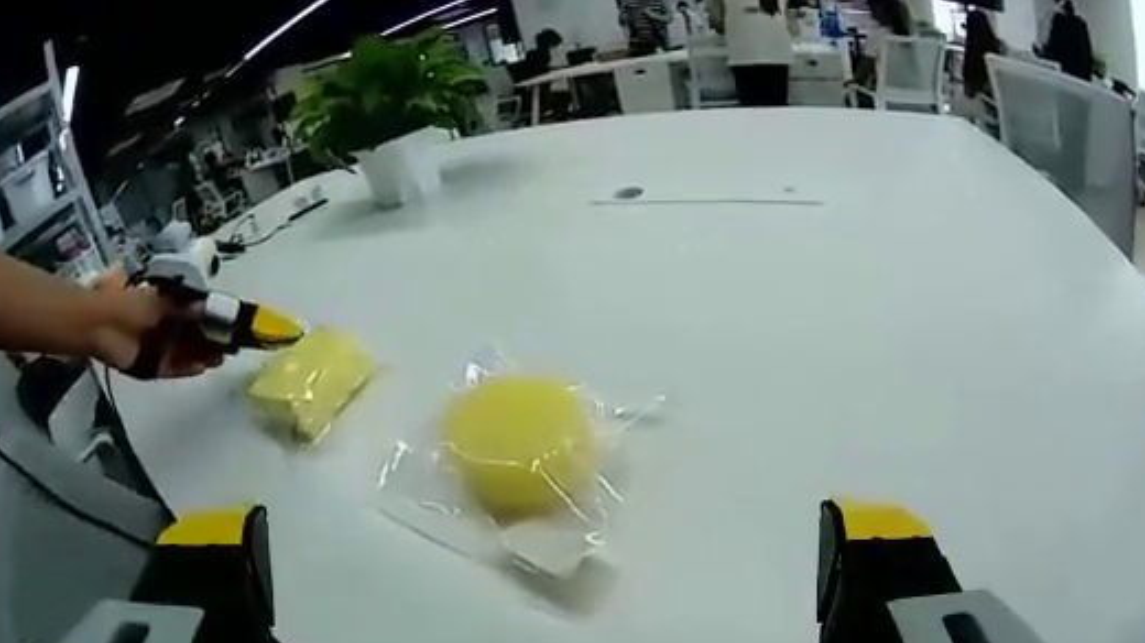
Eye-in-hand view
- Quick one: is the round yellow silicone block under 50mm wide? Yes or no?
- no
- How far apart, point to point, are the potted plant at <373, 115> and the round yellow silicone block at <520, 434>?
- 669mm
- Which would the camera see as farther away: the round yellow silicone block or the potted plant?
- the potted plant
